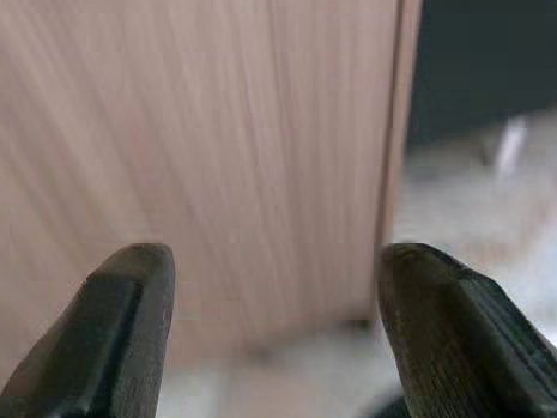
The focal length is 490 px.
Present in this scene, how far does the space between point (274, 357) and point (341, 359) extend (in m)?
0.11

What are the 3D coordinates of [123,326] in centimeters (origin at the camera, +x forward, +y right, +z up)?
(6.5, -2.1, -1.6)

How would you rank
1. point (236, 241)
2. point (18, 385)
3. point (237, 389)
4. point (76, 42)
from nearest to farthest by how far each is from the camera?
point (18, 385) < point (76, 42) < point (236, 241) < point (237, 389)

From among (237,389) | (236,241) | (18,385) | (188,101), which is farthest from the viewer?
(237,389)

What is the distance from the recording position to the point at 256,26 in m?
0.38

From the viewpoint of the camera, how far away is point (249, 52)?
39.5cm

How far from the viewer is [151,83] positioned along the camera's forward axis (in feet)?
1.27

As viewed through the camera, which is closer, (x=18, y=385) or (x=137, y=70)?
(x=18, y=385)

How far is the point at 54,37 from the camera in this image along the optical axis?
33.5 cm

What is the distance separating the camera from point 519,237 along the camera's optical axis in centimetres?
87.4

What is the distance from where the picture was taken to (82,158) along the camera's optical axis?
417mm

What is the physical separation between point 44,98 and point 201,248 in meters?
0.25

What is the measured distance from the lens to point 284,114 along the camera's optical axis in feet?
1.49

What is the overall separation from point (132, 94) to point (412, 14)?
9.30 inches

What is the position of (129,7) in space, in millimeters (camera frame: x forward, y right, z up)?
(337, -104, 140)

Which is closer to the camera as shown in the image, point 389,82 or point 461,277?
point 461,277

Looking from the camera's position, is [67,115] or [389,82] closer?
[67,115]

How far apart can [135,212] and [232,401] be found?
423 millimetres

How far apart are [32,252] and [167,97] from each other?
8.75 inches

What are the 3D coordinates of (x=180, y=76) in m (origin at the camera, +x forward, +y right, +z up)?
(0.391, -0.079, 0.106)

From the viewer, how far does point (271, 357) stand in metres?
0.80

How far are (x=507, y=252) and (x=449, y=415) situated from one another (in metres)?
0.87

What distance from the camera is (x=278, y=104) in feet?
1.45
